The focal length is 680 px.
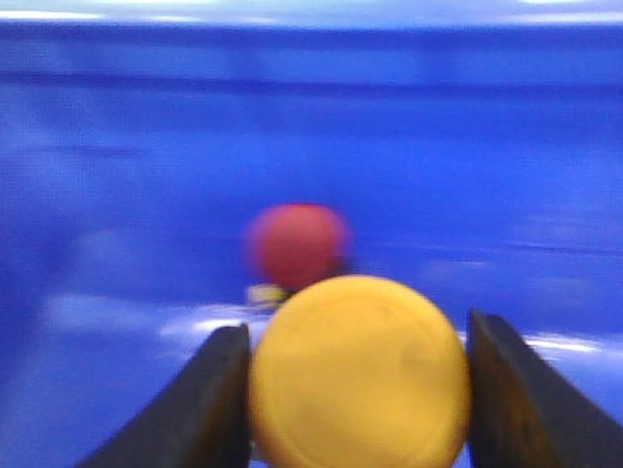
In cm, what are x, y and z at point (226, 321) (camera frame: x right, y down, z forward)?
(-4.1, 4.3, 33.9)

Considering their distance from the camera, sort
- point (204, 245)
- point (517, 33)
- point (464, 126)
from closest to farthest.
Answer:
point (517, 33)
point (464, 126)
point (204, 245)

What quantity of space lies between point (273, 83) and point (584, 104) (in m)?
0.109

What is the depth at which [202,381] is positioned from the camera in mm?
95

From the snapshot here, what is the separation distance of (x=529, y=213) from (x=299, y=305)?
0.665 feet

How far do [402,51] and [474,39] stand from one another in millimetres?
24

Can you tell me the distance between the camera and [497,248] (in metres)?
0.320

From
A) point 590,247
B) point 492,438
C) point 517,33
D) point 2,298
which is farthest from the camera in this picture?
point 2,298

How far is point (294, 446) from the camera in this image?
104mm

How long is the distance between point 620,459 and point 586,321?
247mm

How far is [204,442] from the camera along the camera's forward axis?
0.286ft

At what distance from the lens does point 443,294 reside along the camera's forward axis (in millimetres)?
322

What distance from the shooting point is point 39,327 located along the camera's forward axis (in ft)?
1.159

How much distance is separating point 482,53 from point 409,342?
13.4 centimetres

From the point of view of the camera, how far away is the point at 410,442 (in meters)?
0.102

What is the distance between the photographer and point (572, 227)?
0.963ft

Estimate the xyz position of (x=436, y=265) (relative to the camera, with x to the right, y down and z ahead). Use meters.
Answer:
(0.061, 0.015, 0.328)

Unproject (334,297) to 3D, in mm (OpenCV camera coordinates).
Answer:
(4, 10, 113)

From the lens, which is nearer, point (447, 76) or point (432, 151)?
point (447, 76)

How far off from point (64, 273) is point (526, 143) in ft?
0.803

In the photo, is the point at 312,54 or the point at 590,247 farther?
the point at 590,247

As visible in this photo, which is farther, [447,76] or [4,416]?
[4,416]

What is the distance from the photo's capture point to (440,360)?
106 mm
